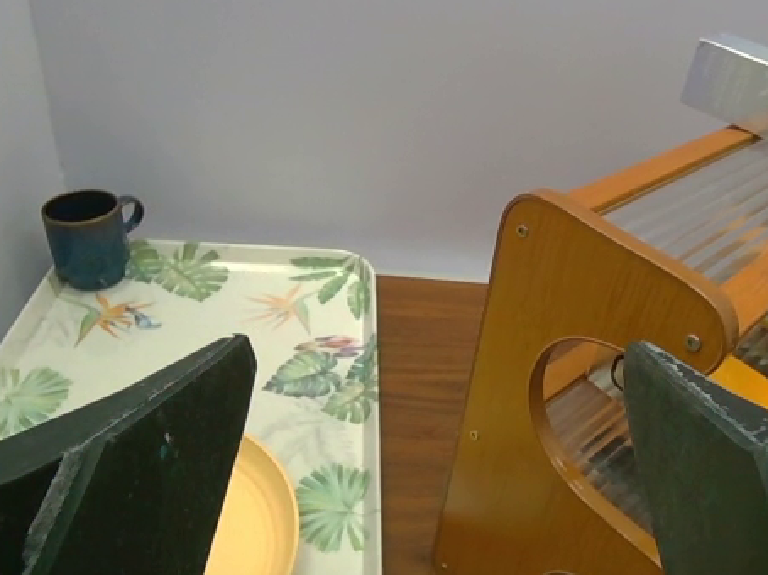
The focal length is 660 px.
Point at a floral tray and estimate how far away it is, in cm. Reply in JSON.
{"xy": [76, 345], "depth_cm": 56.2}
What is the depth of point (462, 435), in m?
0.367
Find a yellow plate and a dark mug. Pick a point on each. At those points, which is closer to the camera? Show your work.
Yellow plate: at (252, 555), depth ≈ 42.8 cm
Dark mug: at (87, 227), depth ≈ 58.2 cm
Depths: 42.8 < 58.2
Closer: yellow plate
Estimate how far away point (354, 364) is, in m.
0.595
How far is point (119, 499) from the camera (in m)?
0.089
